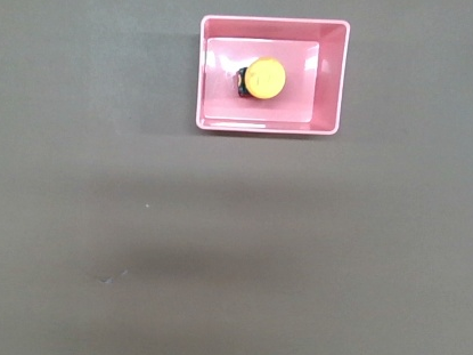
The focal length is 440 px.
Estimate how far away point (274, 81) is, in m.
0.424
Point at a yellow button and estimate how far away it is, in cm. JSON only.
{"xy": [263, 75], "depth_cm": 42.3}
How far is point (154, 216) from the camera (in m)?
0.544
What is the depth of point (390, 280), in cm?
55.3
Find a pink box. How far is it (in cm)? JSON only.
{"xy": [309, 47], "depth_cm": 49.2}
